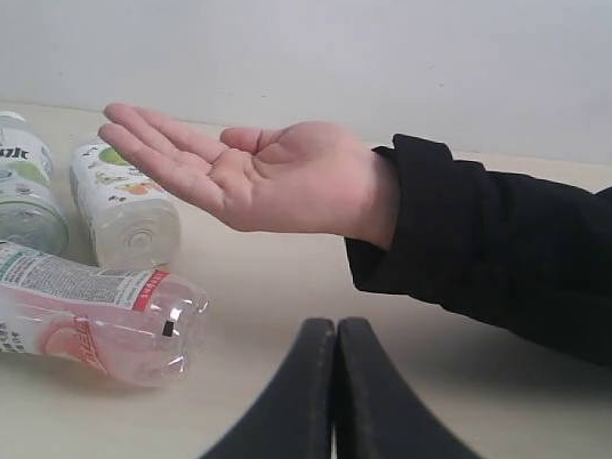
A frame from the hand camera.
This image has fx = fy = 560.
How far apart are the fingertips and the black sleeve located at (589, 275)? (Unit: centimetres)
20 centimetres
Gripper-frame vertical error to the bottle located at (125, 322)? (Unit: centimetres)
Down: 9 centimetres
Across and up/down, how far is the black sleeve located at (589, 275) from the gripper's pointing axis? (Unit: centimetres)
Right: 13 centimetres, down: 6 centimetres
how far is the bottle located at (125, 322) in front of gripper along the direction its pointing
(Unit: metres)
0.15 metres
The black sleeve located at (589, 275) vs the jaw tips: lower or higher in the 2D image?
Higher
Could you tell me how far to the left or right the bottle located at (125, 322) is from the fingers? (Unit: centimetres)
Left: 10 centimetres
